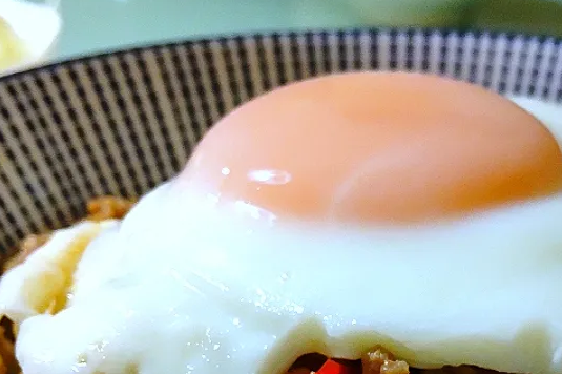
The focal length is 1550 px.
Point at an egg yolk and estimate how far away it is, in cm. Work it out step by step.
Position in the image: (377, 150)
Opposite edges: (193, 153), (561, 150)
Size in the image = √((561 − 193)² + (153 − 150)²) = 368 px
Actual size ≈ 4.9 cm
Distance = focal length × actual size / size in the image = 1550 × 4.9 / 368 = 20.6 cm
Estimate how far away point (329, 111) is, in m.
0.21
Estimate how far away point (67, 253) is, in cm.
22.1
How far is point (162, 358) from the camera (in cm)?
19.1
